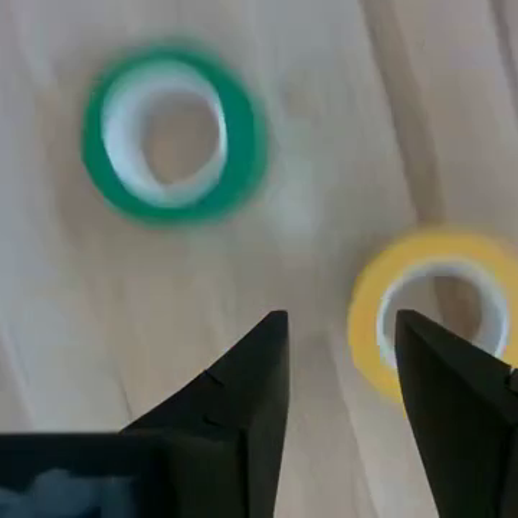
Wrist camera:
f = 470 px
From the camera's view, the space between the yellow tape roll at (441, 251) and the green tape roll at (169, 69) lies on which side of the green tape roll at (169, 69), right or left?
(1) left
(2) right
2
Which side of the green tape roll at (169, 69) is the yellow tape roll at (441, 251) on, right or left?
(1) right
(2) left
1
